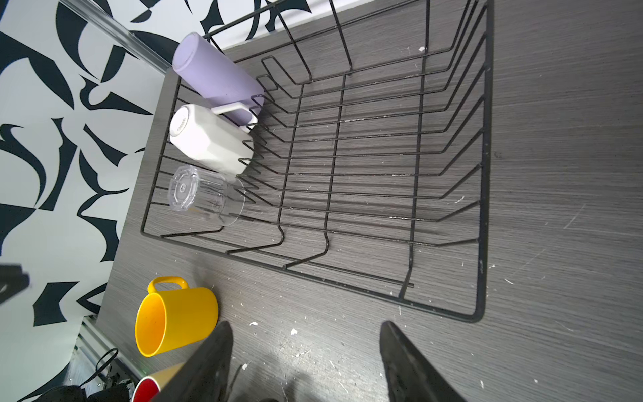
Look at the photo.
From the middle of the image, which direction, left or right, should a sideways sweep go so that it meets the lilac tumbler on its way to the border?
Left

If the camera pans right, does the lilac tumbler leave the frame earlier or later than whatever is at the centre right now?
Earlier

